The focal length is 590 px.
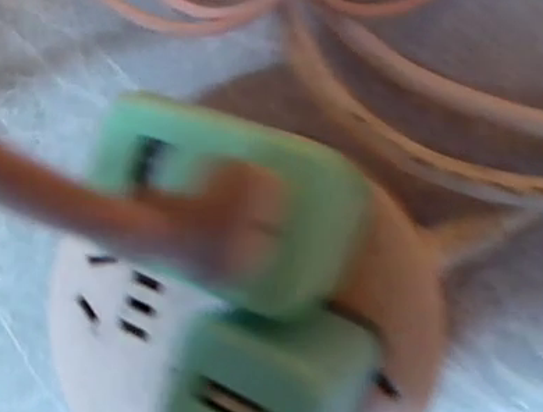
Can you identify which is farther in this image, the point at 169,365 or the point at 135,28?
the point at 135,28

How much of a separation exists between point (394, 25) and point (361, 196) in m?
0.078

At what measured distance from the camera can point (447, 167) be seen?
0.144 m

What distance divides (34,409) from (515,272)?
161 millimetres

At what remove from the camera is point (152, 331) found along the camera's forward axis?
13.6cm

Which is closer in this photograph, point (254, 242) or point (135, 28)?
point (254, 242)

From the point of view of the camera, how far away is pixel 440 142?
147 millimetres

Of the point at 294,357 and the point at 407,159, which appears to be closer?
the point at 294,357

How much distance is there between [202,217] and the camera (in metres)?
0.081

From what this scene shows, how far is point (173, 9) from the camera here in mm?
165

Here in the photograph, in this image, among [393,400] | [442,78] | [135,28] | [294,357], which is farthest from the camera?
[135,28]

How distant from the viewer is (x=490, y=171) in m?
0.140

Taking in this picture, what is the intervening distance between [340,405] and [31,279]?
0.129 m

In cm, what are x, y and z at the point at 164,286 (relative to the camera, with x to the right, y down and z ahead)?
(-2.5, 1.8, 13.5)

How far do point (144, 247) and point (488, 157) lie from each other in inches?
3.95

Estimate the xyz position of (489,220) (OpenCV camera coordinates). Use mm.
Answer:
(55, 3, 142)

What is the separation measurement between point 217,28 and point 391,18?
48 mm

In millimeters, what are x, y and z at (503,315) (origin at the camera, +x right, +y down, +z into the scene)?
(61, 27, 143)

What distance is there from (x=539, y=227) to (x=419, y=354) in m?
0.050

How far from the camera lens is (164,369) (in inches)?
5.29

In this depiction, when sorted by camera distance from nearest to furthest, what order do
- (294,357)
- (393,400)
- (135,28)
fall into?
(294,357) → (393,400) → (135,28)

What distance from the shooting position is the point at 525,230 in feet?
0.464

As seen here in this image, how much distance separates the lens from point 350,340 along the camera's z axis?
0.095 meters
